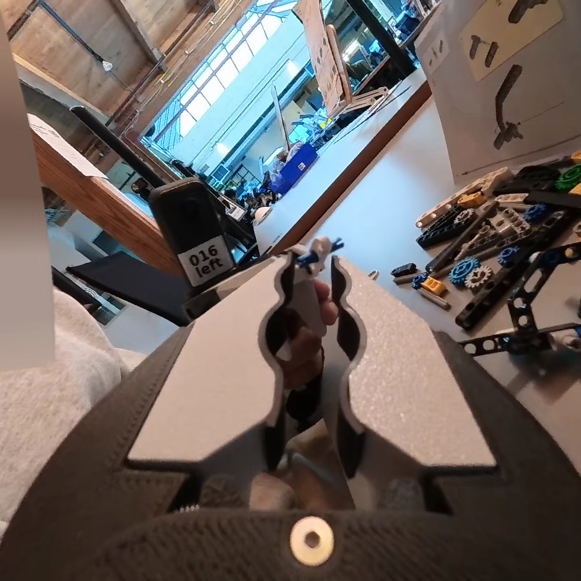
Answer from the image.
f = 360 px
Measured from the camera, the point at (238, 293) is 10.9 centimeters away.
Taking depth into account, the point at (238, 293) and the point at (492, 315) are 15.1 centimeters apart.
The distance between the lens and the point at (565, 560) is 4.9 centimeters.
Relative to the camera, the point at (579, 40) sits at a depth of 19.2 centimeters.
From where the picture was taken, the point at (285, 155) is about 221.7 centimeters away.
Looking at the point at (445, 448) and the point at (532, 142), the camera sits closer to the point at (445, 448).
